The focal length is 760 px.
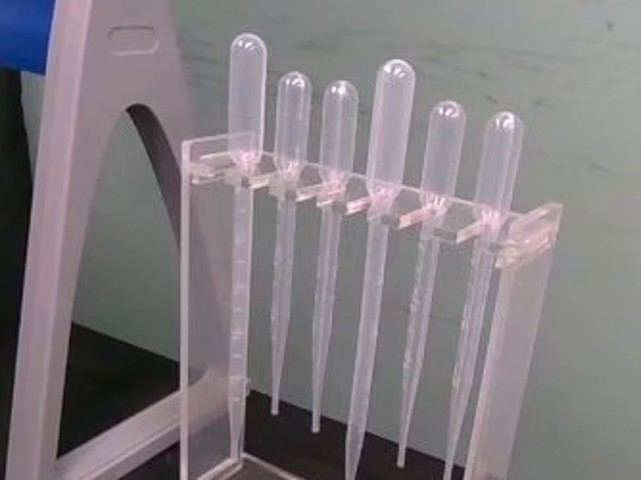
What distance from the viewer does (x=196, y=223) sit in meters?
0.340

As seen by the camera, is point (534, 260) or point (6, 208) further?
point (6, 208)

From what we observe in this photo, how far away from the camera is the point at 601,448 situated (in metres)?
0.682

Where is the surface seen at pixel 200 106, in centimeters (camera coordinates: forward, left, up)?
(84.3, 12.6, 14.0)

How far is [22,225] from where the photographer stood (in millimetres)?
953

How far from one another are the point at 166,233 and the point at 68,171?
58.0 cm

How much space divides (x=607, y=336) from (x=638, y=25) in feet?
0.855

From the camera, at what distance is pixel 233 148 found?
0.333 m

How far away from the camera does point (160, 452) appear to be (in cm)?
43.0

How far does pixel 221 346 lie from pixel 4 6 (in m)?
0.182

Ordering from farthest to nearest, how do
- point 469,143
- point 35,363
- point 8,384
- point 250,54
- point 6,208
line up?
point 6,208
point 469,143
point 8,384
point 35,363
point 250,54

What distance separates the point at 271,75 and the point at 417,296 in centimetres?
50.6

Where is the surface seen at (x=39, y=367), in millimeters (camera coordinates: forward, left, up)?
(353, 127, -59)

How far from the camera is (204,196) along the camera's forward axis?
0.336 m

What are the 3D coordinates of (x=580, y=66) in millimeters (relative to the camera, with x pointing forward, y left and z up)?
(606, -210, 140)

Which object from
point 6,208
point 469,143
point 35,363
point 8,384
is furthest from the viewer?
point 6,208

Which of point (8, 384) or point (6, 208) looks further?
point (6, 208)

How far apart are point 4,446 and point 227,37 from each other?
49.4 cm

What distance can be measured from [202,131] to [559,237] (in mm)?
407

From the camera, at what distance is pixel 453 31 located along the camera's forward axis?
660mm

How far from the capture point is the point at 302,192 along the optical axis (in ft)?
1.009

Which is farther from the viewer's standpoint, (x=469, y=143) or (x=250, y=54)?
(x=469, y=143)

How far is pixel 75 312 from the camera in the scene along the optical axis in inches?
40.91
